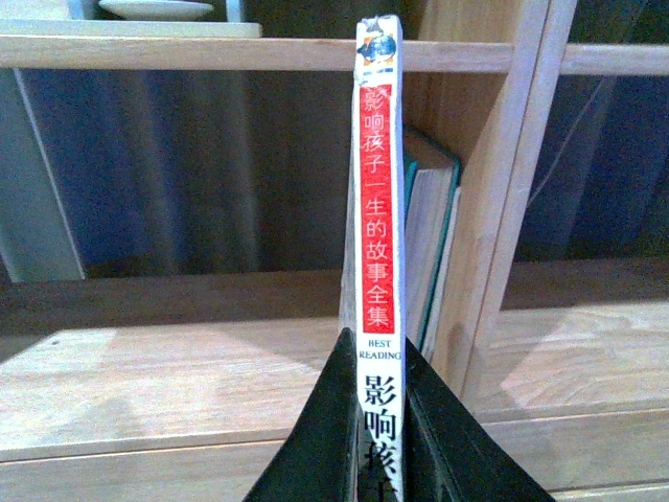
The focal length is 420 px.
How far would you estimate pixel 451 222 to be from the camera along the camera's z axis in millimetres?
357

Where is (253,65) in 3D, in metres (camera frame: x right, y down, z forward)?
(-0.047, -0.112, 0.244)

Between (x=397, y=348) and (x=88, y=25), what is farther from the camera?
(x=88, y=25)

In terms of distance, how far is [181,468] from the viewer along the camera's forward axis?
409mm

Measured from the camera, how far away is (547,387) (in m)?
0.46

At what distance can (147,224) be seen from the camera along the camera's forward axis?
0.72m

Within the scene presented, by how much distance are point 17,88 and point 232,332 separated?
46.4 cm

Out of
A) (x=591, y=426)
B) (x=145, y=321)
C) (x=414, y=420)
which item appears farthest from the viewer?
(x=145, y=321)

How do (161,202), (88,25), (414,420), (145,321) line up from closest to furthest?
(414,420) < (88,25) < (145,321) < (161,202)

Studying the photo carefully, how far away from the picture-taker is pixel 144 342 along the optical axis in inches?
20.20

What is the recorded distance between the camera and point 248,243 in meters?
0.76

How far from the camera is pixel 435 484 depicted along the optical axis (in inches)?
2.47

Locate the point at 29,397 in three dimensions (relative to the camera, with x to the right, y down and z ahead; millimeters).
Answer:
(-318, 148, 431)

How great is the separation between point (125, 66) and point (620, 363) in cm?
57.7

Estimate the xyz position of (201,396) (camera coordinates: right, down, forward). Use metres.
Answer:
(-0.139, 0.147, 0.435)

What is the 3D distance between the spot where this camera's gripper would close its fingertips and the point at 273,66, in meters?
0.20

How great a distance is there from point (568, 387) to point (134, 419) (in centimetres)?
45.8

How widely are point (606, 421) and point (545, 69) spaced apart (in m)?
0.39

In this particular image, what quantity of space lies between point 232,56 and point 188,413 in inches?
13.21

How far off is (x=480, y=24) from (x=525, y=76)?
6.8 centimetres

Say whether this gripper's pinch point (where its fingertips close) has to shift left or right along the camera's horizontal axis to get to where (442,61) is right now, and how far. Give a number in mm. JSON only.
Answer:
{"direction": "right", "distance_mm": 59}

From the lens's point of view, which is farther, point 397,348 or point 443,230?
point 443,230

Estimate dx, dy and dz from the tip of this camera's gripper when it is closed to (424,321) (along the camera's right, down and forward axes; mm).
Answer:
(80, 43, 306)

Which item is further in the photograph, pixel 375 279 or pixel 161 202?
pixel 161 202

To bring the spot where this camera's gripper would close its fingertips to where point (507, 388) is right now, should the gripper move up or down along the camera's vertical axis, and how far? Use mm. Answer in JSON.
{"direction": "down", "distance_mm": 123}

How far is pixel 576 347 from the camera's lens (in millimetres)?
515

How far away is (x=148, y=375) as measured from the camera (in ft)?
1.51
